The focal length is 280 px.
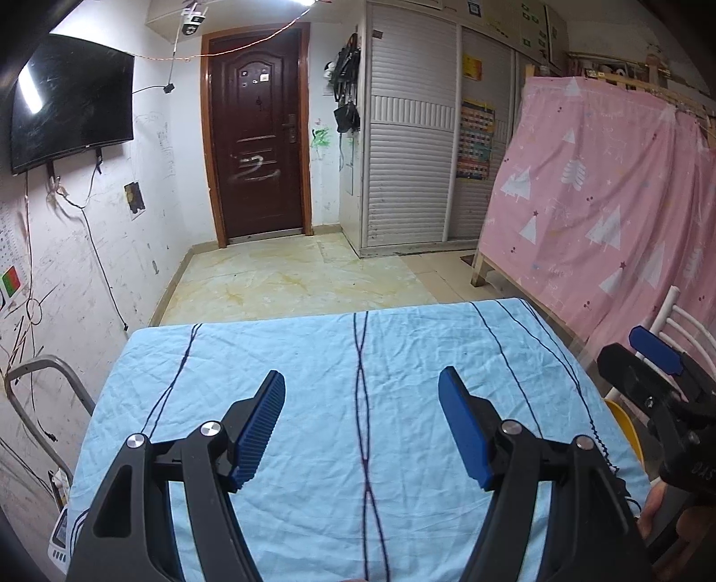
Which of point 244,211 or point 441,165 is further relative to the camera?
point 244,211

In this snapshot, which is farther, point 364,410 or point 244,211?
point 244,211

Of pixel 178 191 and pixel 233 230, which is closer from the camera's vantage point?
pixel 178 191

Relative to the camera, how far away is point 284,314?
60.96 inches

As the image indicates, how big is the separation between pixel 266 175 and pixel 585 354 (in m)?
2.612

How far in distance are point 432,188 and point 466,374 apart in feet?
6.488

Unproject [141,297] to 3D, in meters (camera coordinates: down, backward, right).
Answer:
(-0.043, -1.229, -1.271)

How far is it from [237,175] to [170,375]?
7.629ft

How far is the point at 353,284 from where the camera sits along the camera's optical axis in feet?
5.944

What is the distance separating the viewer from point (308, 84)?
1.691 meters

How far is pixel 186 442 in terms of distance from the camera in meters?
0.063

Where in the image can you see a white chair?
(680, 323)

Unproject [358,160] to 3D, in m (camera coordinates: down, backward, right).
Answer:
(-1.007, -1.731, -0.008)

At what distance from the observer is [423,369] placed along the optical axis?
272 millimetres

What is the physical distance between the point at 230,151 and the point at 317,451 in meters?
2.464

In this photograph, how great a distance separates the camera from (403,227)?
2.072 m

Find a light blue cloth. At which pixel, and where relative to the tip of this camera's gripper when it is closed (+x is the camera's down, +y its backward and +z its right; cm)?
(313, 403), offset (5.4, -10.5, -4.1)

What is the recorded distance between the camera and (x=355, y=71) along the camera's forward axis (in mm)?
1316

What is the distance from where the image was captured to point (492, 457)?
0.065 m
